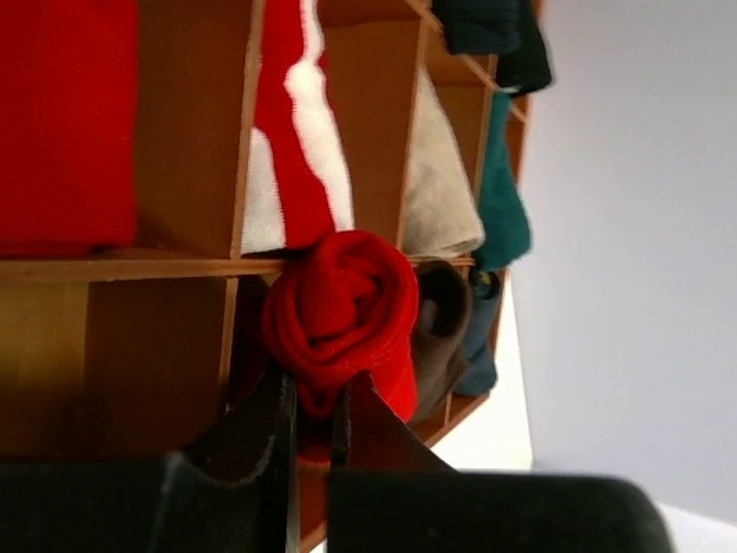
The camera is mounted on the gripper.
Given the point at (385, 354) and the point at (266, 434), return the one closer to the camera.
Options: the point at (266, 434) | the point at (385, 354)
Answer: the point at (266, 434)
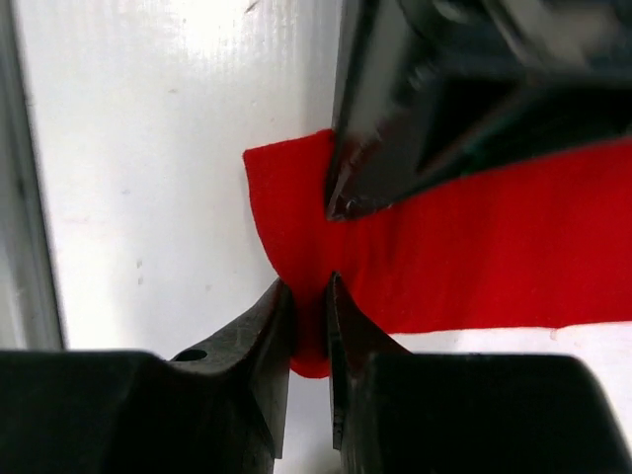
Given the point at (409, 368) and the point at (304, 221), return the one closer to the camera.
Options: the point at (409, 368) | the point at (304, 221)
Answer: the point at (409, 368)
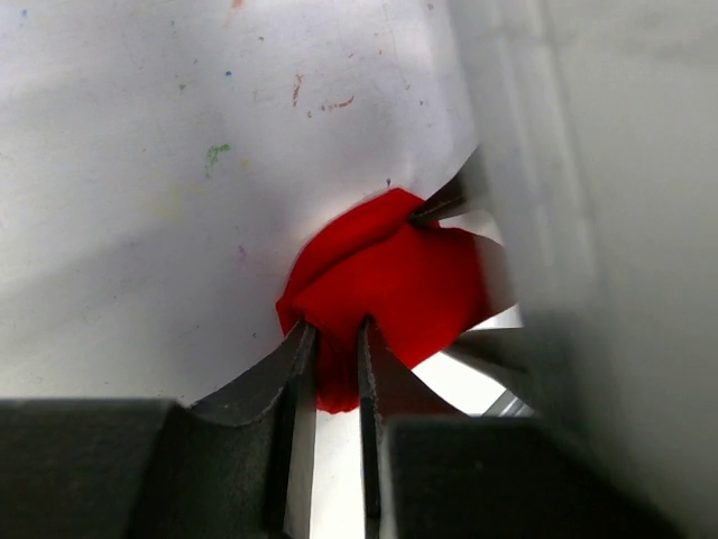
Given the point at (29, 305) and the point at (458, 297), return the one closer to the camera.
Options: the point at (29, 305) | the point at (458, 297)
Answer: the point at (29, 305)
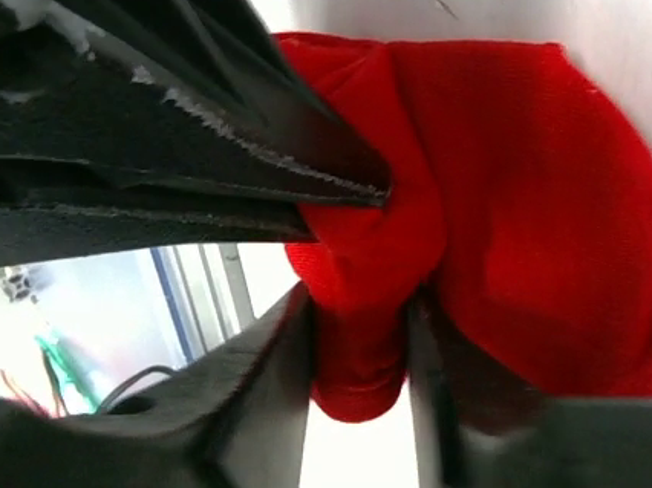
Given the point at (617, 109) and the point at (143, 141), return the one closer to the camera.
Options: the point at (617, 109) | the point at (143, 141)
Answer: the point at (143, 141)
